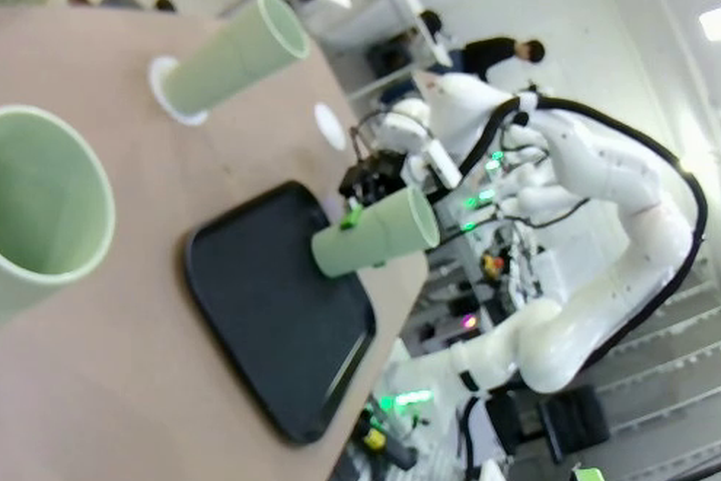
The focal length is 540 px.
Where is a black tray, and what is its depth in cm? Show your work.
Pixel: (294, 328)
Edge pixels: (235, 208), (337, 405)
Apparent size = sqrt((337 - 235)^2 + (405 - 208)^2) = 222 px
Physical size: about 26.3 cm
Distance = focal length * physical size / apparent size = 540 * 26.3 / 222 = 64.0 cm
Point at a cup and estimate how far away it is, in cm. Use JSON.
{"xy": [19, 225], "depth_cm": 24.3}
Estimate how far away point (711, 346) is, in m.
3.866
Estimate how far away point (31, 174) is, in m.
0.224
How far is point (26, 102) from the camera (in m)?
0.362
